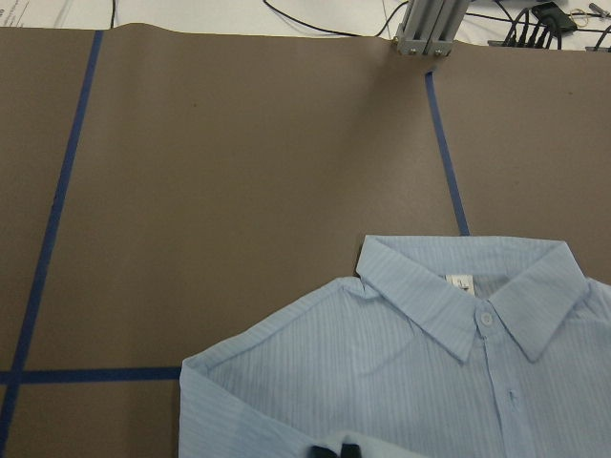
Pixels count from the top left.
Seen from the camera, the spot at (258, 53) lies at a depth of 538 millimetres.
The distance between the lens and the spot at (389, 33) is 721 millimetres.
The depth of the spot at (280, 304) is 397 millimetres.
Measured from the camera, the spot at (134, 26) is 534 millimetres away.
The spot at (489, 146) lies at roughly 503 millimetres from the camera.
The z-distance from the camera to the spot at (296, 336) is 379 millimetres.
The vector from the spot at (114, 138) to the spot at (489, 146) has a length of 410 millimetres.
